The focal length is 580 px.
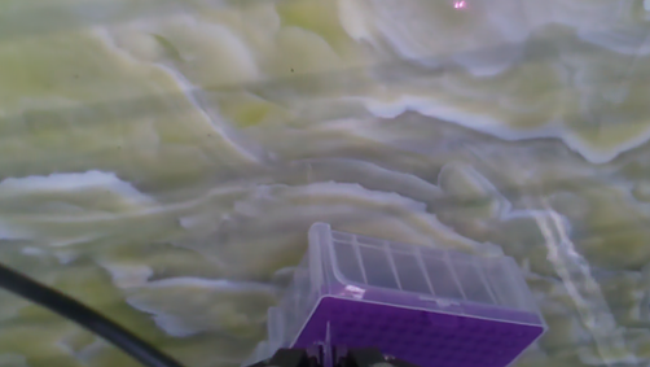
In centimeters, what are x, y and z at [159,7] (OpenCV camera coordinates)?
(-5.6, -6.0, 20.1)

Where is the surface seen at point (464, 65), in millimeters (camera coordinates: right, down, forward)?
(55, -46, 231)

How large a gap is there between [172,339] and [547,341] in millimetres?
241

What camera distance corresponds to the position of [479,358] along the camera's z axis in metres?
0.299

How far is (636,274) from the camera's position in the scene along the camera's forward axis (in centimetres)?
34.5

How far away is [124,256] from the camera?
283 mm

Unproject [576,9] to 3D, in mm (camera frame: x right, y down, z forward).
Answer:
(94, -65, 219)

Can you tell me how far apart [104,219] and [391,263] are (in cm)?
13.5

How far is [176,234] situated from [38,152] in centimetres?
7.0

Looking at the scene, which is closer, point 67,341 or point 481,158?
point 481,158

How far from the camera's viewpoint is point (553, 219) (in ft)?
0.990

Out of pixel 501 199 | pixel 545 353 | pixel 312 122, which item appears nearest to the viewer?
pixel 312 122

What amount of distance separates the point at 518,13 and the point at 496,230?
0.123 metres

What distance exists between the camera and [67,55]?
0.210 meters

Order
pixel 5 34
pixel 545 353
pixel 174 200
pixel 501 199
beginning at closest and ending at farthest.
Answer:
pixel 5 34, pixel 174 200, pixel 501 199, pixel 545 353

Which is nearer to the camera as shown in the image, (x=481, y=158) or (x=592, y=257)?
(x=481, y=158)

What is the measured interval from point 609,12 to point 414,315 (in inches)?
5.87

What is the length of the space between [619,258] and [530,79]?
0.497 feet

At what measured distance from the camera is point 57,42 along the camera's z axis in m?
0.206

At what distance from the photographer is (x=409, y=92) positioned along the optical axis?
0.237 meters

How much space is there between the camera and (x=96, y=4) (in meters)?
0.198

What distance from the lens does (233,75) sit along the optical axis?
0.730 feet

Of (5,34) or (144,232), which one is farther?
(144,232)
